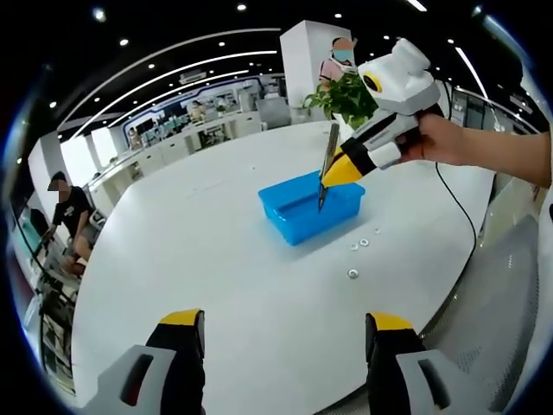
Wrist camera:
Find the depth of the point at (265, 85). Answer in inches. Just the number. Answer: 175.3
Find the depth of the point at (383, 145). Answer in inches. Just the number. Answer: 5.9
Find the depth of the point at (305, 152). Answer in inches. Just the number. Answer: 24.8
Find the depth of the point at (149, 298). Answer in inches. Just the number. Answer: 9.3
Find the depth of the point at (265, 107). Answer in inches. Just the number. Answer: 84.6
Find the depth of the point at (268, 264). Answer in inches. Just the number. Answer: 10.9
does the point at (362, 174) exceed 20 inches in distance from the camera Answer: Nope.
